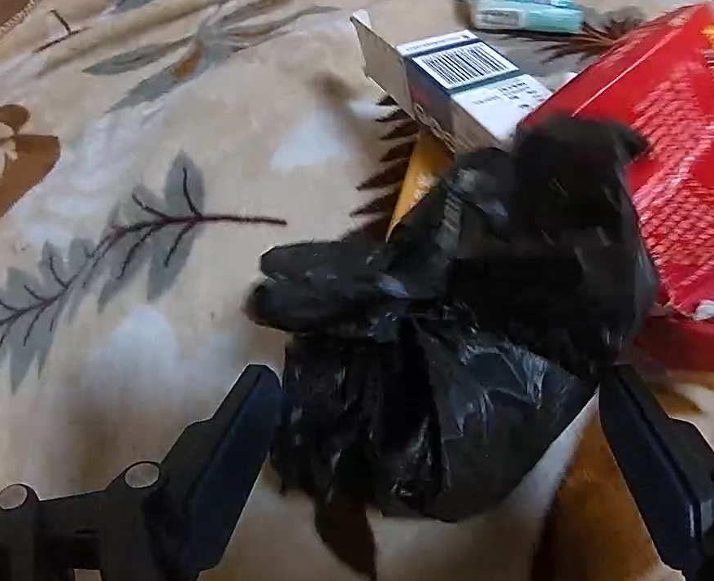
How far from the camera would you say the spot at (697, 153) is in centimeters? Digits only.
10.6

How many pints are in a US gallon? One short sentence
There are 8 US pints in a US gallon.

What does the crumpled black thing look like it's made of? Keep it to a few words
Thin, shiny plastic

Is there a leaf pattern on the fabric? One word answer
Yes

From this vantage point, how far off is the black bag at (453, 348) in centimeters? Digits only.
10.1

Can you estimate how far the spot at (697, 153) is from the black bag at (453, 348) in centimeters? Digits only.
8.4

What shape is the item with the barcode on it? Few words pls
Rectangular box, flap open

